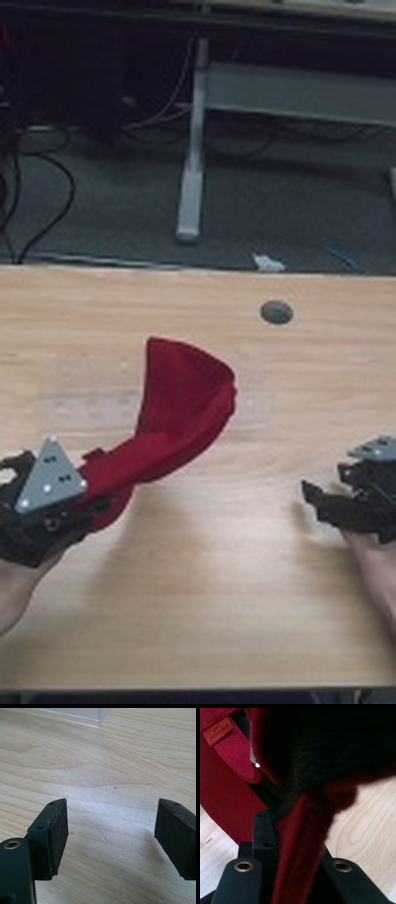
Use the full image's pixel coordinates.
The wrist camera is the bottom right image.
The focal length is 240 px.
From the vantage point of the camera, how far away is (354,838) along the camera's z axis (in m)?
0.236

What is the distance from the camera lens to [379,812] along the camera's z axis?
0.258m

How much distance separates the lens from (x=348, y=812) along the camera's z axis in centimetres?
25.5

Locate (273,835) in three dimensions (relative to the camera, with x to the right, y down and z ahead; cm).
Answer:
(-1.0, 1.1, 8.9)

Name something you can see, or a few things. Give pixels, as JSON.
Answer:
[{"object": "cloth", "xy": [297, 865]}, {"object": "small orange label", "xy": [217, 730]}]

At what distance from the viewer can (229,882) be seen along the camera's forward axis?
63 mm

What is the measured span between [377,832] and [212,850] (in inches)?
6.30

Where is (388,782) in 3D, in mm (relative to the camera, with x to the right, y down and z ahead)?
(100, -26, 287)

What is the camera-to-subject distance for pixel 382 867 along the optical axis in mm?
219

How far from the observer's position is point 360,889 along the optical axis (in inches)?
2.58

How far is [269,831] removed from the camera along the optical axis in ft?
0.300

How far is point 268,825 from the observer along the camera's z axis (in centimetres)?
9.7
